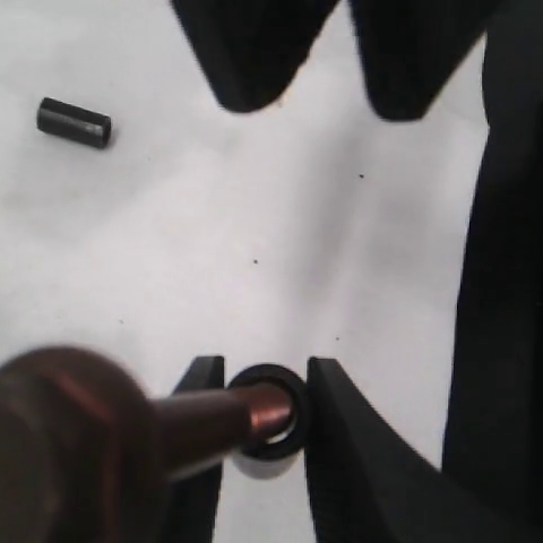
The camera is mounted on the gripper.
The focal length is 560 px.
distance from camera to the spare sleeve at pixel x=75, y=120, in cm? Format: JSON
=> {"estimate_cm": 27.6}
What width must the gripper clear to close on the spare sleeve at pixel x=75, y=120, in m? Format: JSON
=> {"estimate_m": 0.016}
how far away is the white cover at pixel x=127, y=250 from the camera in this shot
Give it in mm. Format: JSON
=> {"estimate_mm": 267}
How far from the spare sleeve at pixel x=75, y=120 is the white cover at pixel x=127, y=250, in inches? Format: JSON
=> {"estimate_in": 2.8}
